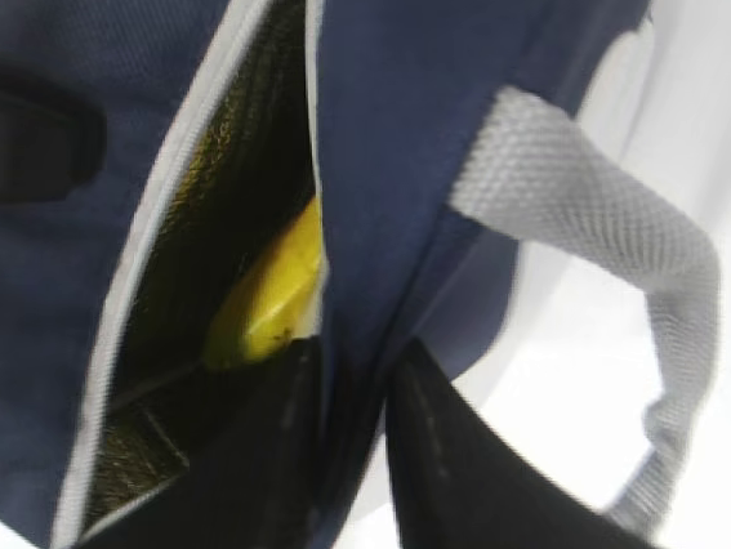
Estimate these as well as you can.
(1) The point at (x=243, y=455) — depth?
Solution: About 8.1 cm from the camera.
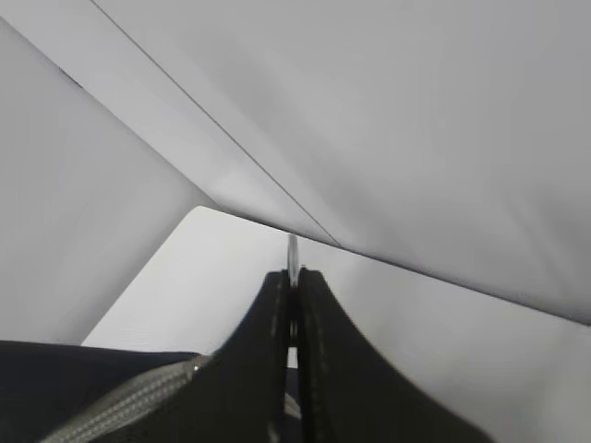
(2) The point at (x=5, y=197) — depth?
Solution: About 65.7 cm from the camera.
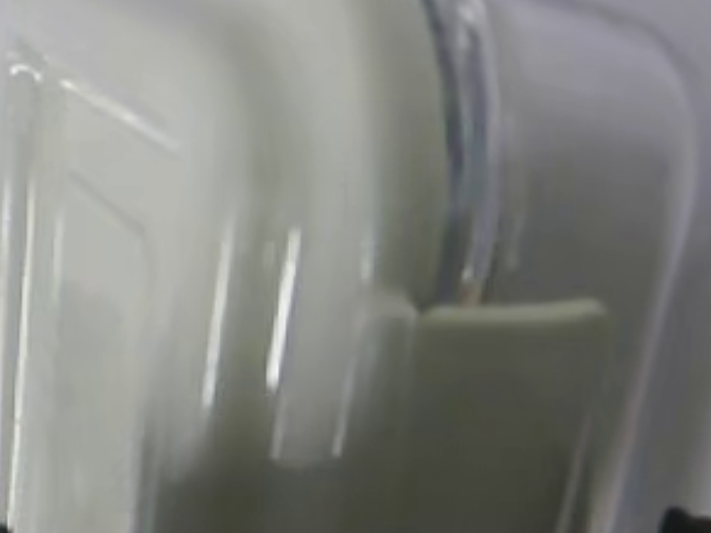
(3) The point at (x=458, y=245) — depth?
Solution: About 9.6 cm from the camera.
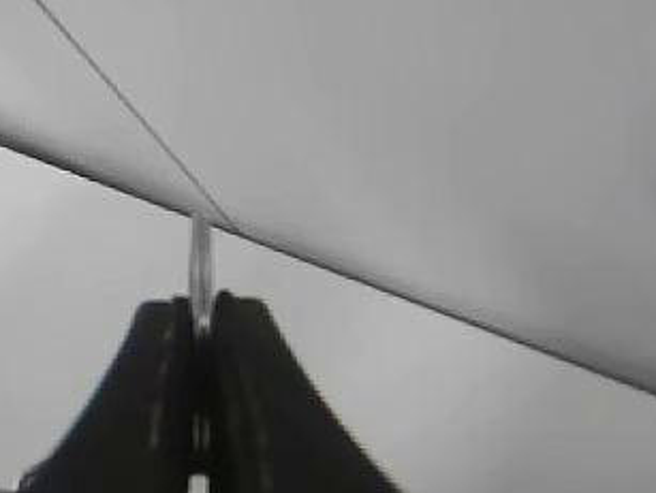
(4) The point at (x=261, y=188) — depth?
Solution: About 35.4 cm from the camera.
